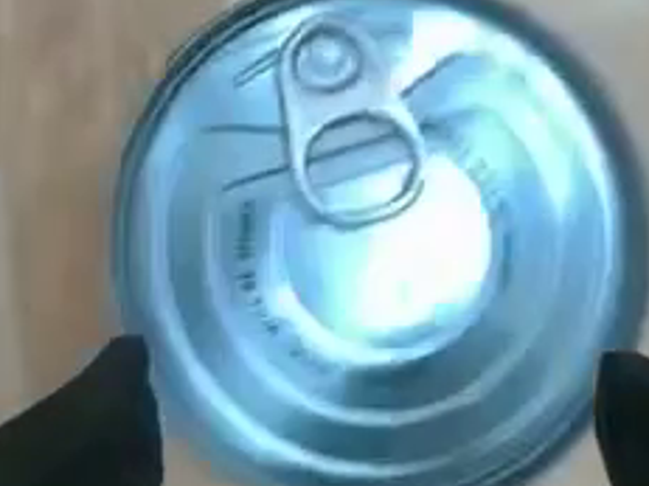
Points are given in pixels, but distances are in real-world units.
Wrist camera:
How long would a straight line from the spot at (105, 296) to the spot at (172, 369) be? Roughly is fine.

Just about 2 in.

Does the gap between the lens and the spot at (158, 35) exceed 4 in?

Yes

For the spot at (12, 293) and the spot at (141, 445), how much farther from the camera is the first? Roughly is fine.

My estimate is 3 in.

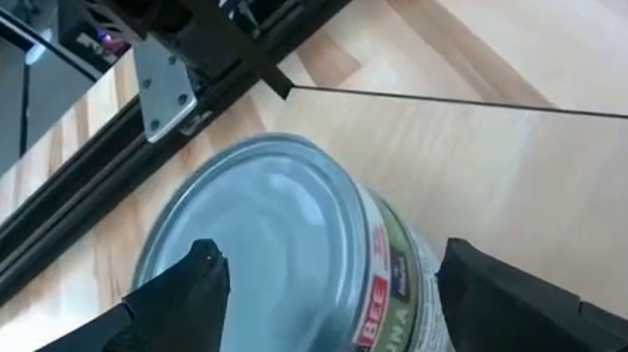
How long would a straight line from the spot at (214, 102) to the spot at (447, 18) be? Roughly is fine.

Just about 7 in.

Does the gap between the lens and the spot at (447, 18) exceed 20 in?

No

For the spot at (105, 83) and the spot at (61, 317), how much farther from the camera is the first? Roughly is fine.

My estimate is 5 in.

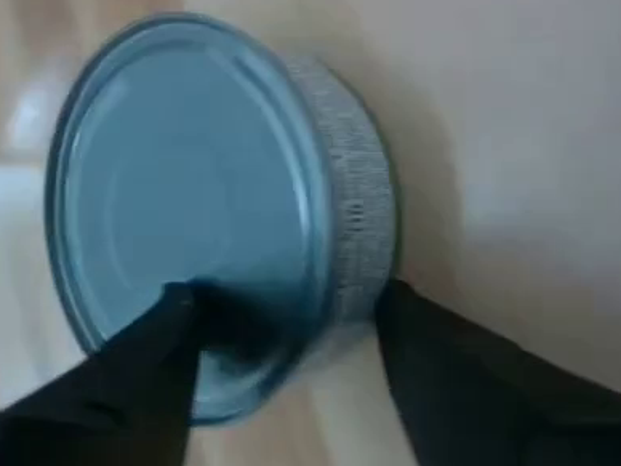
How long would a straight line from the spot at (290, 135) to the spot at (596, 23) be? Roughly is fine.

Just about 2 in.

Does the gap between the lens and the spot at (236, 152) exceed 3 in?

Yes

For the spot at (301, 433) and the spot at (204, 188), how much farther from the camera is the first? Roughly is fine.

My estimate is 1 in.

